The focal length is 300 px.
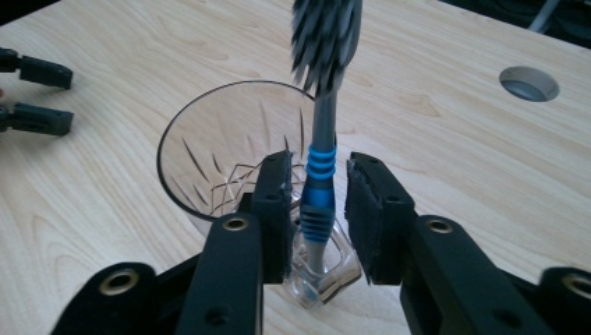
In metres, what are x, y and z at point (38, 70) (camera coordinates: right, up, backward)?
(-0.248, 0.093, -0.291)

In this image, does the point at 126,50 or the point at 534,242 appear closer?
the point at 534,242

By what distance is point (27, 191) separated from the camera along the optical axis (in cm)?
24.5

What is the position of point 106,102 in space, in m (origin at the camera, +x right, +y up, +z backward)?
(-0.188, 0.065, -0.301)

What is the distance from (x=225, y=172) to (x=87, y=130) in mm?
176

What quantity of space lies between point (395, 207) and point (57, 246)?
0.246 metres

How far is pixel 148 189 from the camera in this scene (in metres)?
0.240

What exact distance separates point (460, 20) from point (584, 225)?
0.251 metres

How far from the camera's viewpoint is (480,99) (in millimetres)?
274

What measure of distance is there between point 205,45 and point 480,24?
12.25 inches

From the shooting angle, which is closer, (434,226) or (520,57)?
(434,226)

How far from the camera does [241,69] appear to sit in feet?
1.042

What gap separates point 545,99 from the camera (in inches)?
11.04

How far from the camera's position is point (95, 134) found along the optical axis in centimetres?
27.7

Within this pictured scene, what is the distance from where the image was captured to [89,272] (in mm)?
204

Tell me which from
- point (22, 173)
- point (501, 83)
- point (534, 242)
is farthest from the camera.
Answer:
point (501, 83)

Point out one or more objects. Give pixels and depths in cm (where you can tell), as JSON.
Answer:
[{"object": "toothbrush", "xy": [318, 189], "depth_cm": 9.1}, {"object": "cut-glass tumbler", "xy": [225, 148]}]

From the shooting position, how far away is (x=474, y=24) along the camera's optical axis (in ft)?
1.111
